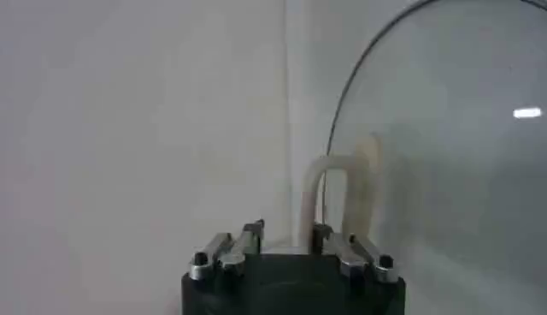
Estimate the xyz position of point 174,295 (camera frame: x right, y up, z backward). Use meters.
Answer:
(-0.205, -0.290, -0.592)

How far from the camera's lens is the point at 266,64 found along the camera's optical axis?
0.57 m

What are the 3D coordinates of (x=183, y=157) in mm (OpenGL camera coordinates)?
(-178, 2, -568)

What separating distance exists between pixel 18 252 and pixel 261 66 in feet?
1.96

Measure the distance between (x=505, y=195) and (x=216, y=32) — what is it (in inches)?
21.22

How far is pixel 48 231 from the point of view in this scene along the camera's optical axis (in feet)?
1.79

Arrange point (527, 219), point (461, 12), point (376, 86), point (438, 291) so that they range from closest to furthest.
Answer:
point (527, 219)
point (461, 12)
point (438, 291)
point (376, 86)

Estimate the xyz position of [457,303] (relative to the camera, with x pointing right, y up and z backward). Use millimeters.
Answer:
(122, -95, -184)

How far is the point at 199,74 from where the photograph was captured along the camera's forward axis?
55.7 cm

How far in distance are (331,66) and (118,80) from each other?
0.41m

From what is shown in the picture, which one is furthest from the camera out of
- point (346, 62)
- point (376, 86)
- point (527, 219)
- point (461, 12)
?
point (346, 62)

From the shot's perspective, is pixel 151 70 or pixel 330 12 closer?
pixel 330 12

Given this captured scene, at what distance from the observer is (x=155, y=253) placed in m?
0.58

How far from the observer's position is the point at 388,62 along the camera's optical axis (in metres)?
0.24

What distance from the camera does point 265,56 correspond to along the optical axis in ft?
1.87

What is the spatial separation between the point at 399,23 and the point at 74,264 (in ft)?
2.23

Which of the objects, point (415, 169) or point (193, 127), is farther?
point (193, 127)

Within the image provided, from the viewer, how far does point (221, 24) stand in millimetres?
554

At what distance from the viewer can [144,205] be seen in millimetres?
567

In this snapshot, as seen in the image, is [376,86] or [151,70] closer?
[376,86]

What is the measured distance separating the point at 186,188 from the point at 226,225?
11.2 cm

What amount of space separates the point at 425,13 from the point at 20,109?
2.145 ft

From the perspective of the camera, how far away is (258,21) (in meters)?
0.56
